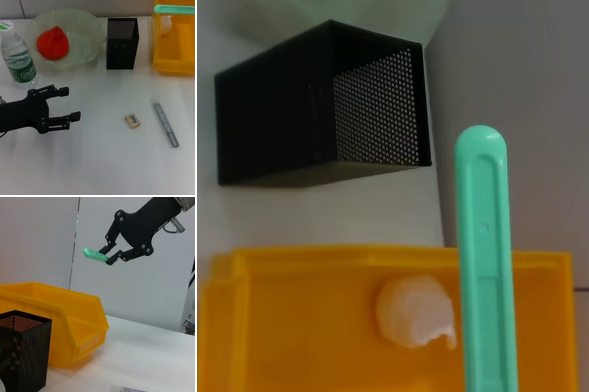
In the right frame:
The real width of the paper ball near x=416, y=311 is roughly 5.6 cm.
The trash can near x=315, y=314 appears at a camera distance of 40.2 cm.
